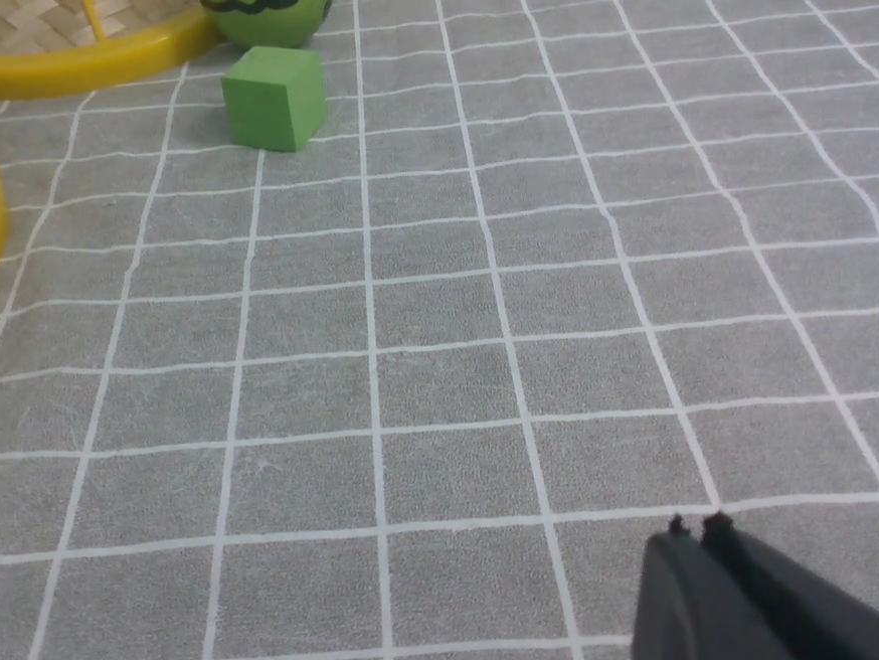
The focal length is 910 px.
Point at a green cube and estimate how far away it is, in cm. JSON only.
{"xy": [272, 84], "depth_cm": 42.4}
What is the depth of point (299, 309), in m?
0.36
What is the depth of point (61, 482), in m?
0.30
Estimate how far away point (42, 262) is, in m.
0.40
